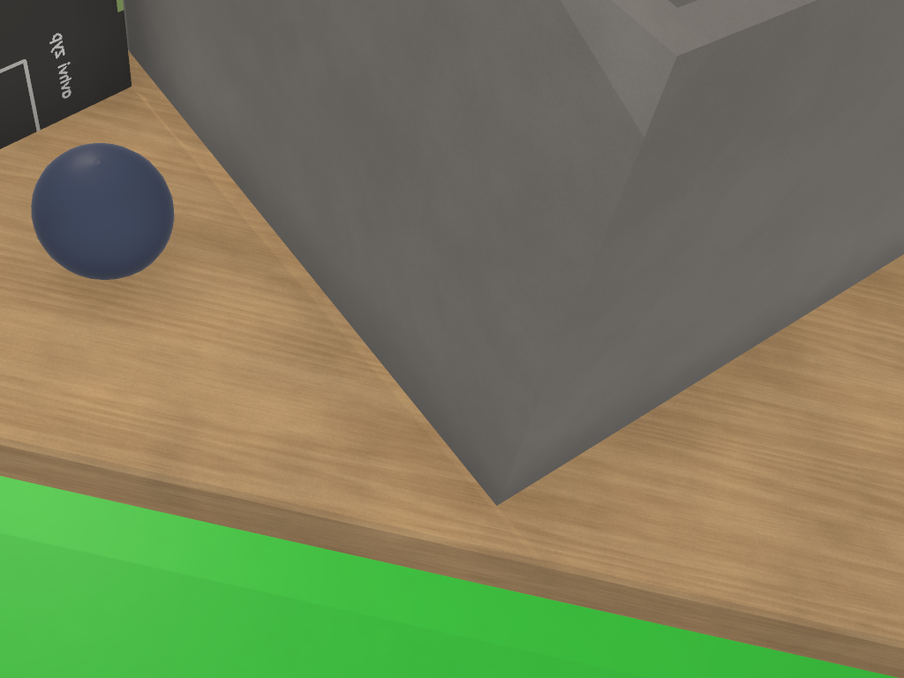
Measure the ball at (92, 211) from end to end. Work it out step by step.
Physical span ≈ 5.5 cm
Opposite edges: (31, 211), (173, 211)
Span in the image = 173 - 31 = 142 px
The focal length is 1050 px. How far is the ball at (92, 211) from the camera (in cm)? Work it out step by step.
Depth = focal length × physical span / span in the image = 1050 × 5.5 / 142 = 40.7 cm
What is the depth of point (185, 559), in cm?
126.7
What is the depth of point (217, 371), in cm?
43.5
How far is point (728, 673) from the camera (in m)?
1.29
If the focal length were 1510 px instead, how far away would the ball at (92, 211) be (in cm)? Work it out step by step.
Depth = focal length × physical span / span in the image = 1510 × 5.5 / 142 = 58.5 cm
